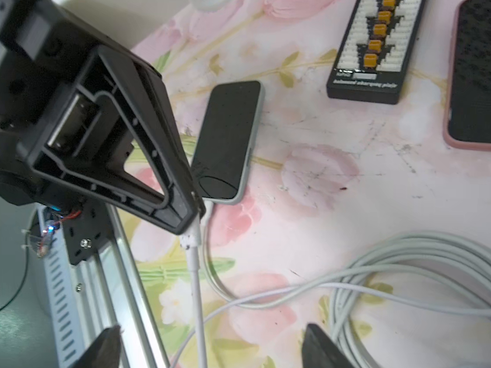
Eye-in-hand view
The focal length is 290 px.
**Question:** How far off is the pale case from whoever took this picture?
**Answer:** I'd say 348 mm.

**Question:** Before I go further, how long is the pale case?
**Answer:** 150 mm, roughly.

